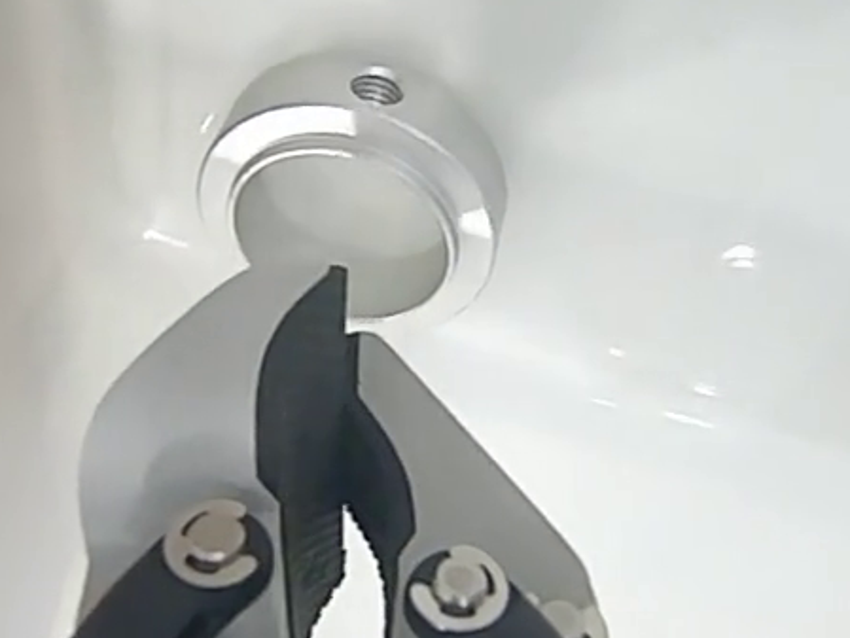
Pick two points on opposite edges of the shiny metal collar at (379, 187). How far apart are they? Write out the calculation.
Real span ≈ 4.6 cm
Opposite edges: (229, 111), (494, 246)
Span in pixels = √((494 - 229)² + (246 - 111)²) = 297 px
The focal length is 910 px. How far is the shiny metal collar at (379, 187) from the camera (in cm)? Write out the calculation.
Distance from the camera = focal length × real span / span in pixels = 910 × 4.6 / 297 = 14.1 cm
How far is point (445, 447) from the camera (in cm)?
11.1
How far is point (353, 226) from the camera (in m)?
0.143
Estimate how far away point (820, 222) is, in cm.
13.7
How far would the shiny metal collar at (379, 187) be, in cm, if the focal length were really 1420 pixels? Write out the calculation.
Distance from the camera = focal length × real span / span in pixels = 1420 × 4.6 / 297 = 22.0 cm
